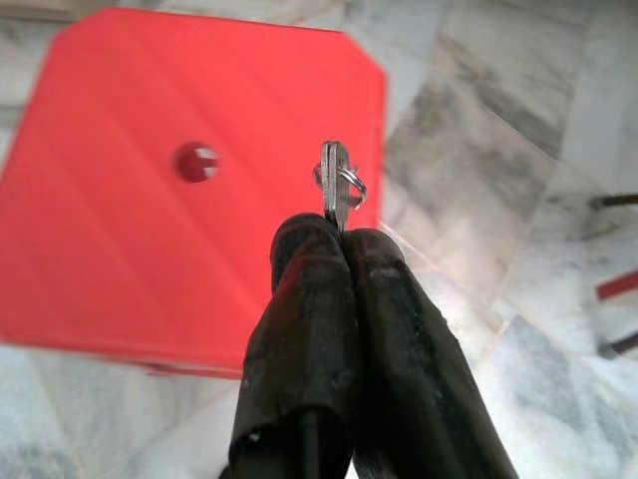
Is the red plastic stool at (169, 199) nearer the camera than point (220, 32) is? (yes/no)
yes
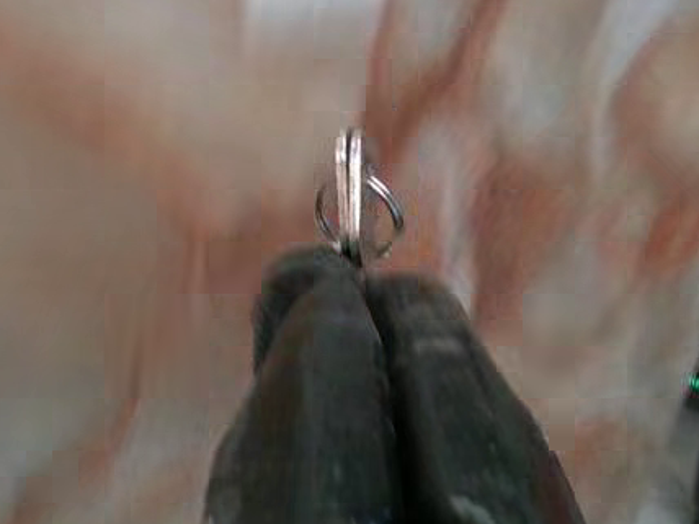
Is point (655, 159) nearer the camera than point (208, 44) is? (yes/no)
no
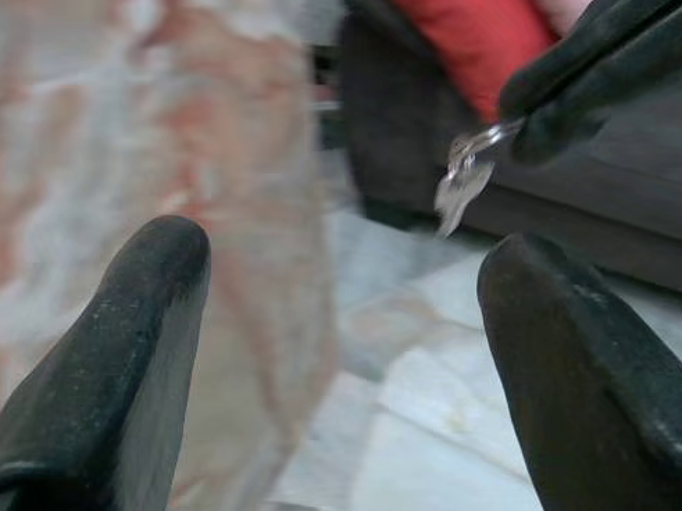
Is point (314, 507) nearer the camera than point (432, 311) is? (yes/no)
yes
